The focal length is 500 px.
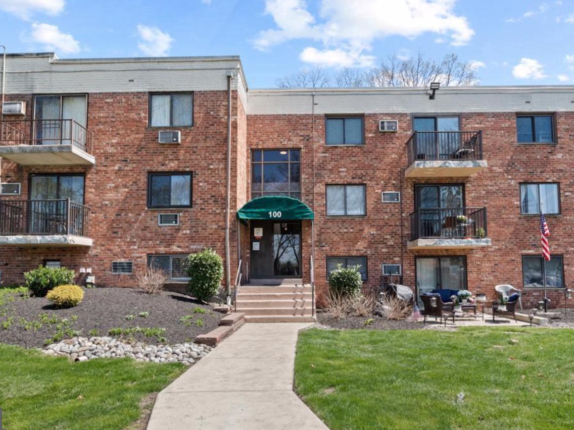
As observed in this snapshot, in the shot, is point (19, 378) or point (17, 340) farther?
point (17, 340)

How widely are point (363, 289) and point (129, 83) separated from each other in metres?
10.3

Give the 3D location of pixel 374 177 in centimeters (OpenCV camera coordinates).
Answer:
(302, -130, 1721)

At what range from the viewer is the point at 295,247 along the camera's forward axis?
17.1 metres

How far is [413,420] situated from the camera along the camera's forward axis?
4.97 m

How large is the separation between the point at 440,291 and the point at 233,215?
7001mm

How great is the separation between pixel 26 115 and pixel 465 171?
14.5m

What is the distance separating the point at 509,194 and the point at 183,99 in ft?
37.7

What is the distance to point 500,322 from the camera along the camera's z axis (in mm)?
13017

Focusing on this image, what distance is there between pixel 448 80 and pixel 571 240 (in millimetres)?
16509

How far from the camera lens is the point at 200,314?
12.2m

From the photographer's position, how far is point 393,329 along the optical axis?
442 inches

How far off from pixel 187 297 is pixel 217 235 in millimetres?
2117

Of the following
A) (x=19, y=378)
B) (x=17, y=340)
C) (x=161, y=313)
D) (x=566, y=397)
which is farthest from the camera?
(x=161, y=313)

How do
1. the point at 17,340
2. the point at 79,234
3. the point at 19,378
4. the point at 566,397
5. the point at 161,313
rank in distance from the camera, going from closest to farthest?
the point at 566,397
the point at 19,378
the point at 17,340
the point at 161,313
the point at 79,234

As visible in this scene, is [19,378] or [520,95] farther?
[520,95]

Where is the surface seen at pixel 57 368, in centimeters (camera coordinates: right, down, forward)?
(-329, 220, 724)

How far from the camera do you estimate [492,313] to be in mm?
13928

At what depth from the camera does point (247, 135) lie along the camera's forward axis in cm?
1762

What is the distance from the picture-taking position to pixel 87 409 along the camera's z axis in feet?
18.0

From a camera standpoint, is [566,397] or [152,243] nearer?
[566,397]

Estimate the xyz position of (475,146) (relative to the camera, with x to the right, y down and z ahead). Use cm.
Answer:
(633, -230, 1671)

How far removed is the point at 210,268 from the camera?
14511 millimetres
